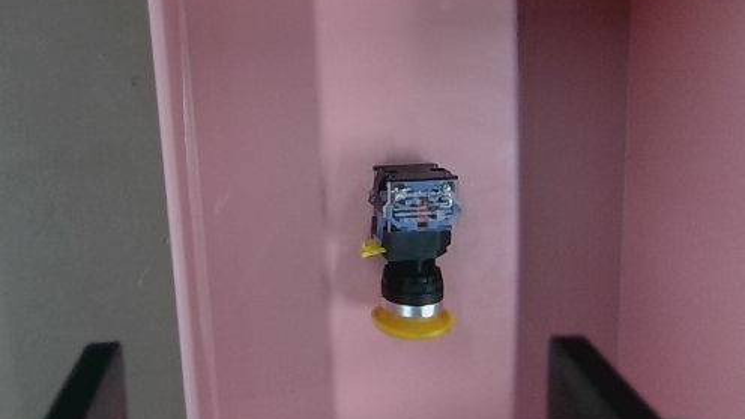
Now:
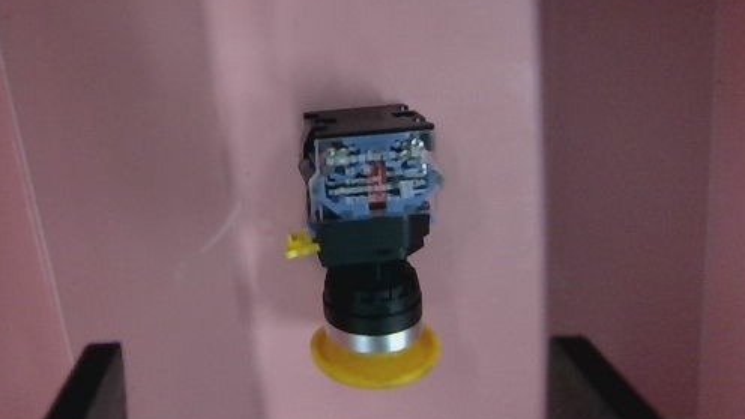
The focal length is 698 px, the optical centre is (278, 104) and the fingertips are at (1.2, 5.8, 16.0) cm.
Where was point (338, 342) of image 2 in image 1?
[390, 310]
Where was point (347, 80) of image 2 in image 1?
[400, 148]
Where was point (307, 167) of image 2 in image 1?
[376, 200]
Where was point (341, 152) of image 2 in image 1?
[403, 190]
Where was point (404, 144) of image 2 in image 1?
[440, 187]
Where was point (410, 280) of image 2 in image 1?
[437, 272]
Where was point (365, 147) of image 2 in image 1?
[417, 188]
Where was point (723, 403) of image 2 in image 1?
[634, 358]
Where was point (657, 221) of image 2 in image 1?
[589, 243]
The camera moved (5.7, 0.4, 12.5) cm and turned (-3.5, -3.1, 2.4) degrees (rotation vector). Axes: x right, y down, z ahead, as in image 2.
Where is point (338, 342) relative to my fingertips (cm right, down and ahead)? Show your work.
Same point in image 1: (390, 310)
Lens distortion: small
With the camera's turn undone = (390, 310) rotated by (3.5, 3.1, -2.4) degrees = (435, 261)
Parallax in x = 435 − 338 = 97 px
Pixels from centre = 435 − 278 = 157 px
Depth = (focal length × move right − pixels from centre × move ahead) / parallax = (698 × 5.7 − 157 × 12.5) / 97 = (3978.6 − 1962.5) / 97 = 2016.1 / 97 = 20.8 cm
Right of the camera = (x − centre x) × depth / focal length = (338 − 278) × 20.8 / 698 = 1.8 cm
Down from the camera = (y − centre y) × depth / focal length = (342 − 104) × 20.8 / 698 = 7.1 cm
Offset = (right, down, depth) − fingertips = (1.8, 7.1, 20.8) − (1.2, 5.8, 16.0) = (0.6, 1.3, 4.8) cm
Between the fingers? no
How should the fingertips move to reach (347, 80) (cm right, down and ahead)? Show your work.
Same point in image 1: (400, 148)
Lens distortion: small
With the camera's turn undone = (400, 148) rotated by (3.5, 3.1, -2.4) degrees = (440, 100)
Parallax in x = 440 − 347 = 93 px
Pixels from centre = 440 − 278 = 162 px
Depth = (focal length × move right − pixels from centre × move ahead) / parallax = (698 × 5.7 − 162 × 12.5) / 93 = (3978.6 − 2025) / 93 = 1953.6 / 93 = 21.0 cm
Right of the camera = (x − centre x) × depth / focal length = (347 − 278) × 21.0 / 698 = 2.1 cm
Down from the camera = (y − centre y) × depth / focal length = (80 − 104) × 21.0 / 698 = -0.7 cm
Offset = (right, down, depth) − fingertips = (2.1, -0.7, 21.0) − (1.2, 5.8, 16.0) = (0.9, -6.5, 5.0) cm
Between the fingers? no
